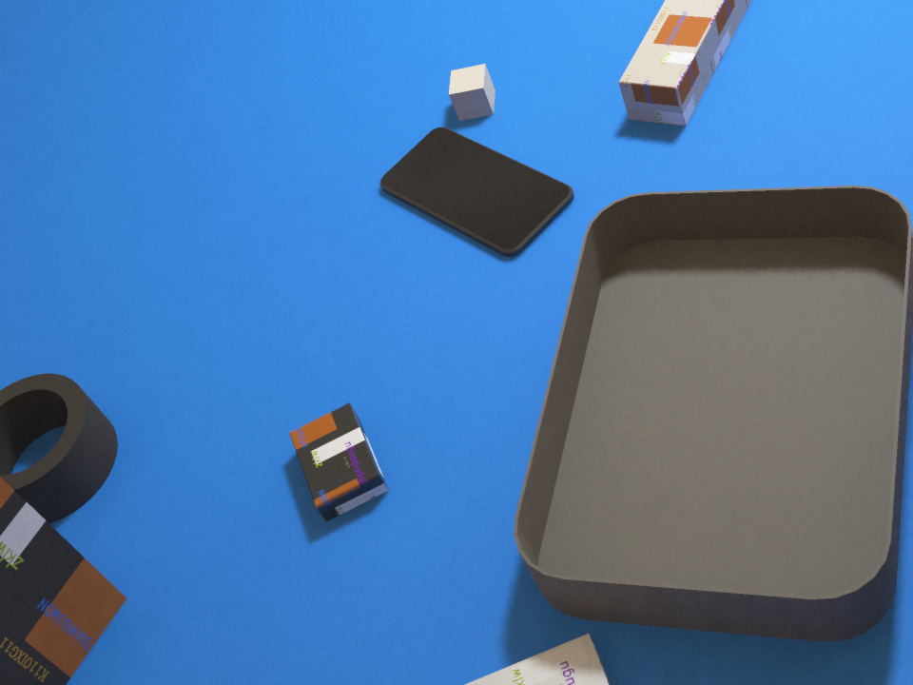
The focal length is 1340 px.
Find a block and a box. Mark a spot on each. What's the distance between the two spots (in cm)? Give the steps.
Block: pixel (472, 92), depth ≈ 110.8 cm
Box: pixel (338, 462), depth ≈ 91.9 cm
Difference across the image ≈ 30.4 cm
Depth difference = 110.8 - 91.9 = 18.9 cm
Distance = √(difference across the image² + depth difference²) = √(30.4² + 18.9²) = 35.8 cm
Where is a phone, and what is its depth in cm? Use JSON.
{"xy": [477, 191], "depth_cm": 106.1}
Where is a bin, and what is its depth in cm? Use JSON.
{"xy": [728, 415], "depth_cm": 86.7}
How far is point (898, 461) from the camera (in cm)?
76.9
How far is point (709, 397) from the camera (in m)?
0.881
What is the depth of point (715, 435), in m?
0.861
